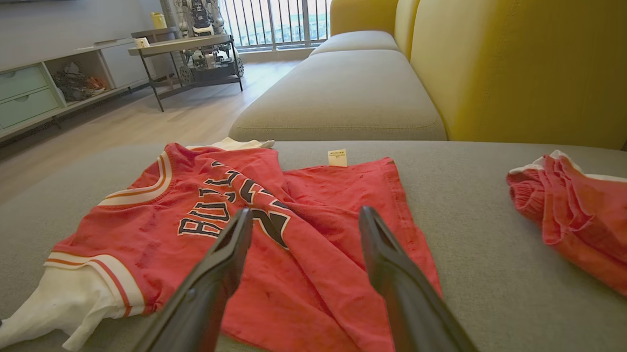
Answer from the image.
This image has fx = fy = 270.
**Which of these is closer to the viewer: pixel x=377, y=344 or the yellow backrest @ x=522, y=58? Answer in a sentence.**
Of pixel x=377, y=344 and the yellow backrest @ x=522, y=58, nearest the camera position is pixel x=377, y=344.

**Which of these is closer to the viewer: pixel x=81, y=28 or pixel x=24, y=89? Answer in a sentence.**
Of pixel x=81, y=28 and pixel x=24, y=89, nearest the camera position is pixel x=24, y=89.

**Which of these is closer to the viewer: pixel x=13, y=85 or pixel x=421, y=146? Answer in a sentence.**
Of pixel x=13, y=85 and pixel x=421, y=146, nearest the camera position is pixel x=421, y=146.

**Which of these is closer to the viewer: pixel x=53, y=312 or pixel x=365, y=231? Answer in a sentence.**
Of pixel x=53, y=312 and pixel x=365, y=231, nearest the camera position is pixel x=365, y=231.

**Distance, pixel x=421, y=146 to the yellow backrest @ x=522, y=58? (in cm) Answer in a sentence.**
The Euclidean distance from pixel x=421, y=146 to the yellow backrest @ x=522, y=58 measures 26 cm.

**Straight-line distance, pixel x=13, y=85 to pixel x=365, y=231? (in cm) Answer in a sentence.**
In the real scene, pixel x=13, y=85 and pixel x=365, y=231 are separated by 256 cm, point to point.

